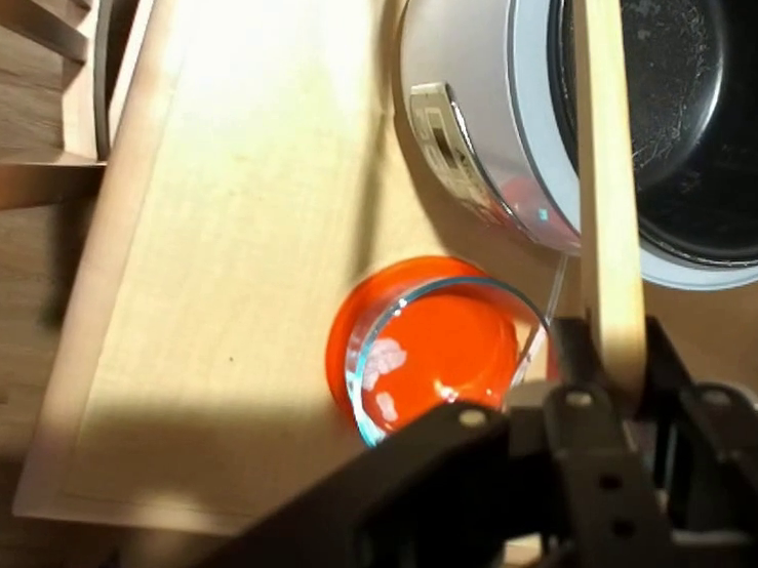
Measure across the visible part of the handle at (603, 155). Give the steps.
Physical size ≈ 1.2 cm
Endpoints: (579, 157), (631, 153)
Size in pixels = √((631 - 579)² + (157 - 153)²) = 52 px
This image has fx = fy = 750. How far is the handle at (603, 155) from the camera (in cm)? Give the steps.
Depth = focal length × physical size / size in pixels = 750 × 1.2 / 52 = 17.3 cm
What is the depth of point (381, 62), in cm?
55.3
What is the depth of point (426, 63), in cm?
46.3
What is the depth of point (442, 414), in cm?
12.0
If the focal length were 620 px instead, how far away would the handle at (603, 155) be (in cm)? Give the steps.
Depth = focal length × physical size / size in pixels = 620 × 1.2 / 52 = 14.3 cm
